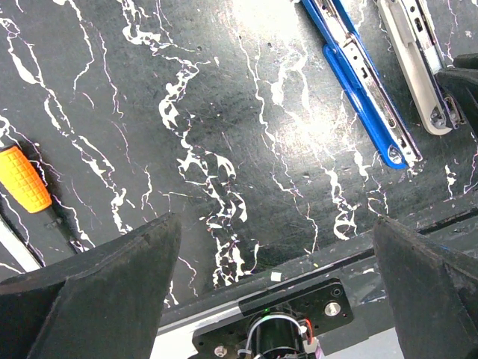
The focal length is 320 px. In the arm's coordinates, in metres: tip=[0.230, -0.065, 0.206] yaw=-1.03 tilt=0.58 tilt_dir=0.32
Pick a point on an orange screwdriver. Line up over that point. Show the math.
Orange screwdriver: pixel (10, 164)
Going straight down, the gripper lands at: (252, 142)
Gap right in the picture ≈ -0.216 m
Gap up in the picture ≈ -0.010 m
Picture right, in the arm's axes = (cos(yaw), sin(yaw)) = (cos(-1.03), sin(-1.03)) = (0.515, -0.857)
Picture up, in the arm's axes = (-sin(yaw), cos(yaw)) = (0.857, 0.515)
Move = gap right × picture right + gap up × picture up = -0.216 × (0.515, -0.857) + (-0.010) × (0.857, 0.515) = (-0.120, 0.180) m
Goal = tip + move = (0.230, -0.065) + (-0.120, 0.180) = (0.110, 0.115) m
Length of the move = √((-0.120)² + 0.180²) = 0.216 m
Lined up to begin with (within 0.02 m)? 0.216 ≥ 0.02, so no
